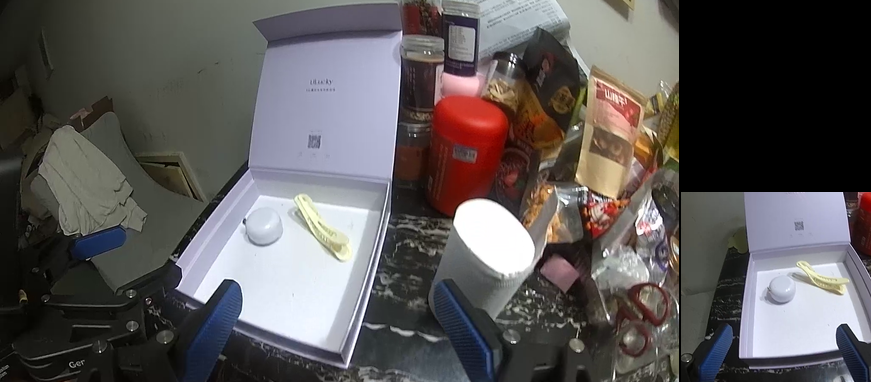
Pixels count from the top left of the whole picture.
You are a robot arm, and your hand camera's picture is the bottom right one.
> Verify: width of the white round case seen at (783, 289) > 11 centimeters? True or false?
false
